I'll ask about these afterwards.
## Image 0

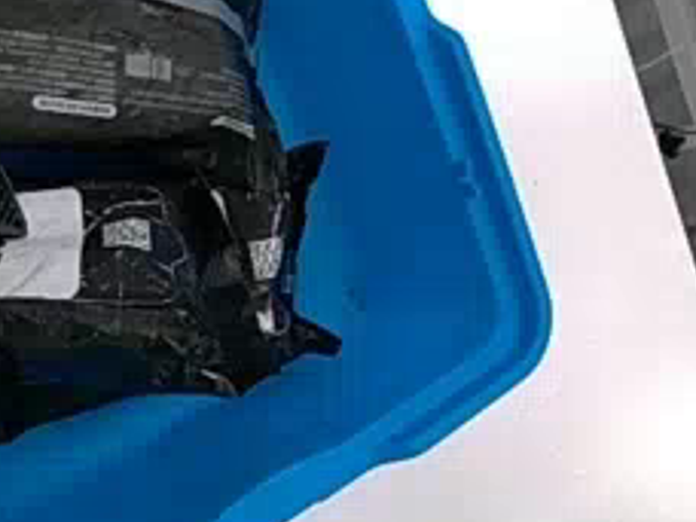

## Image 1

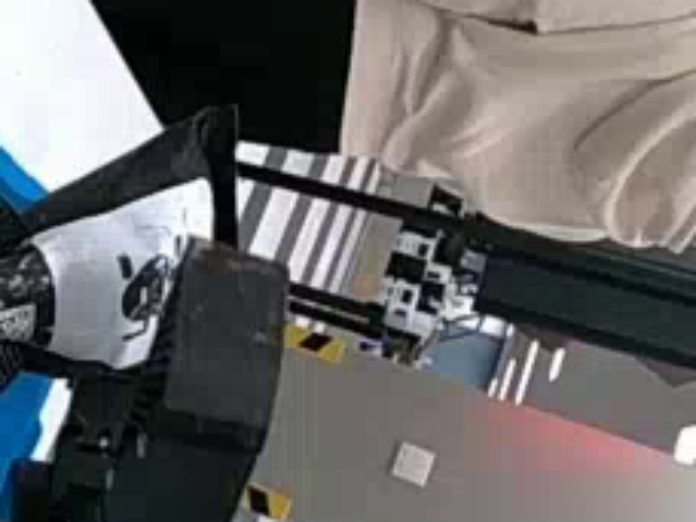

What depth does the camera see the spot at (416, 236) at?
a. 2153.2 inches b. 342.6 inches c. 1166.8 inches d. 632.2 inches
b.
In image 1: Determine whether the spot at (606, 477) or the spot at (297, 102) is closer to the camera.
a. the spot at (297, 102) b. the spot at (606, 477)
a.
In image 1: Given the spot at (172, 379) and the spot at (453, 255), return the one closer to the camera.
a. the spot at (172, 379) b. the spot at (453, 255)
a.
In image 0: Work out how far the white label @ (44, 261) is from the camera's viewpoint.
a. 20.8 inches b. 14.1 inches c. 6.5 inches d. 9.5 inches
c.
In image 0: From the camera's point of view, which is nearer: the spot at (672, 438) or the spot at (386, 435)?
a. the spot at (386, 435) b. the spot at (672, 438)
a.
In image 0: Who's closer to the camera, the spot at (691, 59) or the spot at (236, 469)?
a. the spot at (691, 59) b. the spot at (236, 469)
b.
